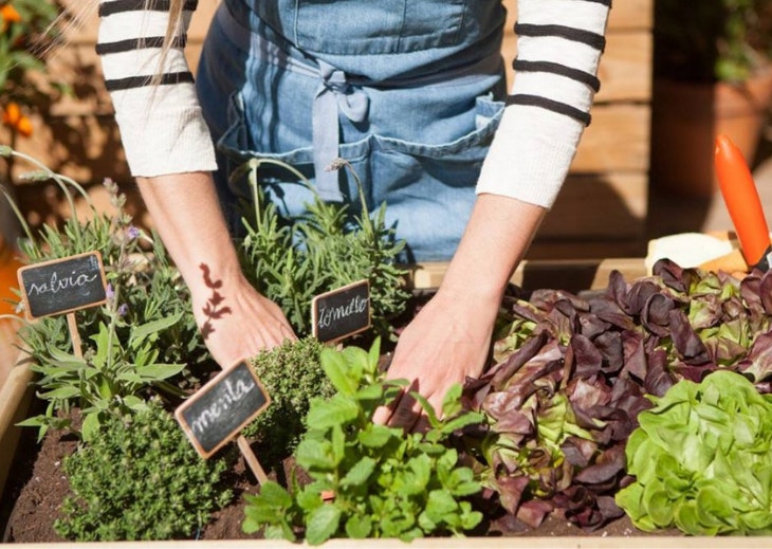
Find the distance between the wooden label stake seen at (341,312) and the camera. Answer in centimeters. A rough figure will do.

143 centimeters

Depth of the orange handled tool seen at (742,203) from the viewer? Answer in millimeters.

1526 millimeters

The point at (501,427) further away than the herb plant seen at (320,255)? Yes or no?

No

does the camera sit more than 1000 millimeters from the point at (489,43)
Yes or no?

Yes

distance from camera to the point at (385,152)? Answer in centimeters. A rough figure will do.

164 centimeters

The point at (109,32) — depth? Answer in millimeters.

1489 millimeters

